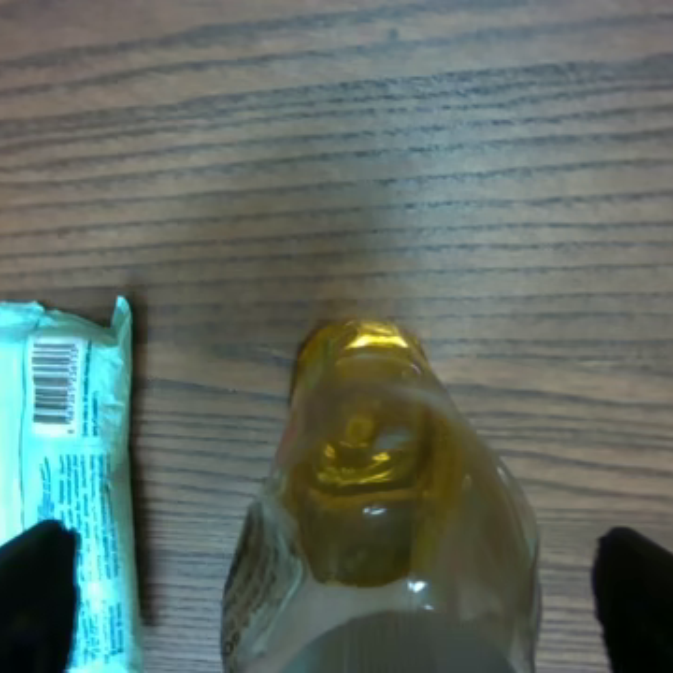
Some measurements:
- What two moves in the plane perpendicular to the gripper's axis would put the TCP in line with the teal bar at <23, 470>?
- 0.099 m to the left, then 0.041 m down.
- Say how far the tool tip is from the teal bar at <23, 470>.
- 0.131 m.
